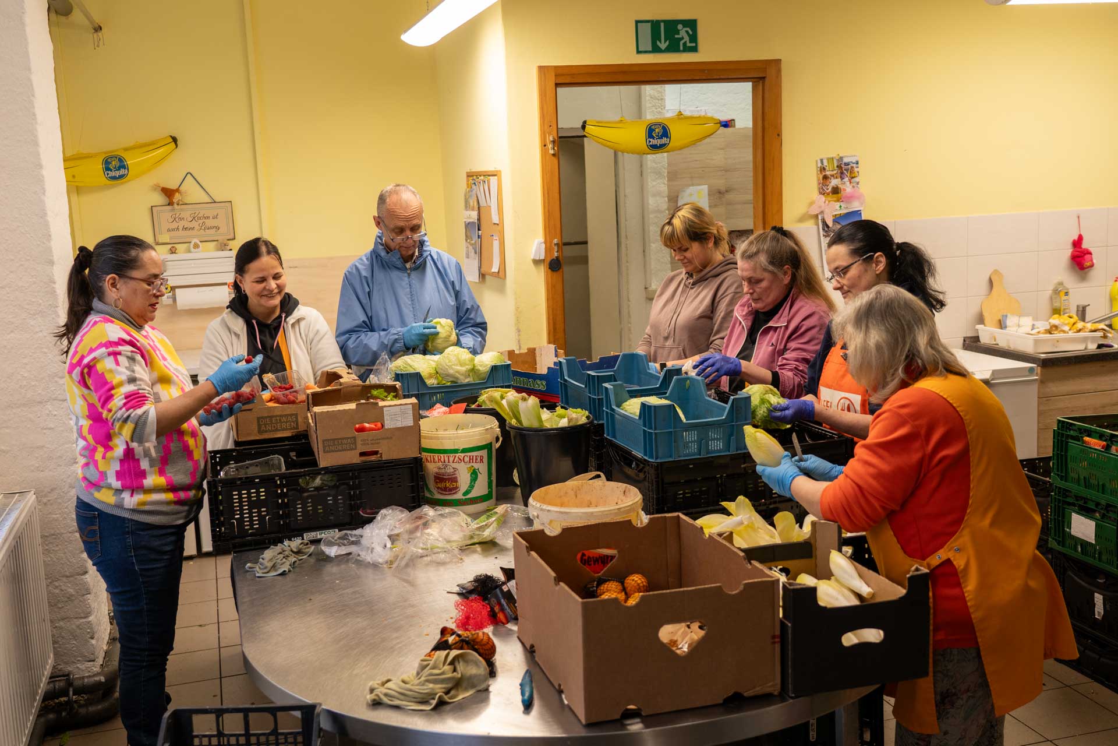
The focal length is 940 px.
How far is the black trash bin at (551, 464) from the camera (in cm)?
287.3
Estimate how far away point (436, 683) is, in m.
1.812
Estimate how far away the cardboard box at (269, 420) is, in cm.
309.8
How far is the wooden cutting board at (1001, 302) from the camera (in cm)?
595.3
